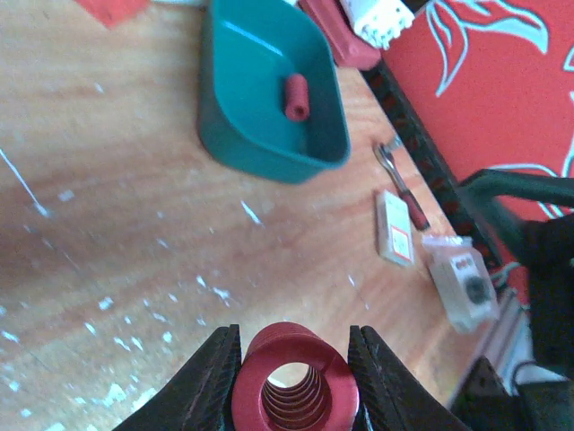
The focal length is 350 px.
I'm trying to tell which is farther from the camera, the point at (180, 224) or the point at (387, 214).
The point at (387, 214)
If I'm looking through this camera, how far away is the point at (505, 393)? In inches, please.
Around 19.1 inches
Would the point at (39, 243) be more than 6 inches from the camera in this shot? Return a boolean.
True
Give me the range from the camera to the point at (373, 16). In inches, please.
Around 21.5 inches
